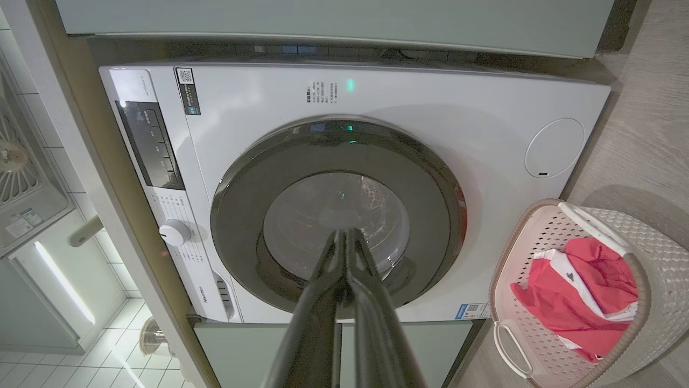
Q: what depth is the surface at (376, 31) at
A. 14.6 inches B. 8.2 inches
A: A
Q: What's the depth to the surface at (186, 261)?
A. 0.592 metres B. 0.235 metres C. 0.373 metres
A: A
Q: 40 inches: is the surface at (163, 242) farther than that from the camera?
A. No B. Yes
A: A
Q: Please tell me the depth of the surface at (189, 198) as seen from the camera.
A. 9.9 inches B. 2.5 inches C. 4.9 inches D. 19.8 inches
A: D
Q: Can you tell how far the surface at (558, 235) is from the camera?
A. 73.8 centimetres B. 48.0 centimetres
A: B
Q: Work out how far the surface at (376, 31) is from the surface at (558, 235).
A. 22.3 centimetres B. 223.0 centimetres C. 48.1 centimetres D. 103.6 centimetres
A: C
